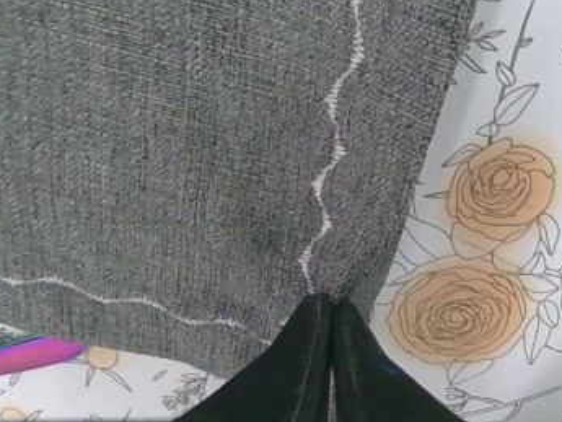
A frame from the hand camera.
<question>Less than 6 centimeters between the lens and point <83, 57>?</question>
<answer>No.</answer>
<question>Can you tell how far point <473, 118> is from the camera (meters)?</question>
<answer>0.143</answer>
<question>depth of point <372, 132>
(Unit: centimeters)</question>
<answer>14.1</answer>
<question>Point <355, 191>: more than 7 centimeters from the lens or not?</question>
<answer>Yes.</answer>
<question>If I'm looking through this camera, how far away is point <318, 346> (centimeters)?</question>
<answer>10.9</answer>
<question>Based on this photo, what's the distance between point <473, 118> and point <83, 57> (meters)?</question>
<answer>0.085</answer>
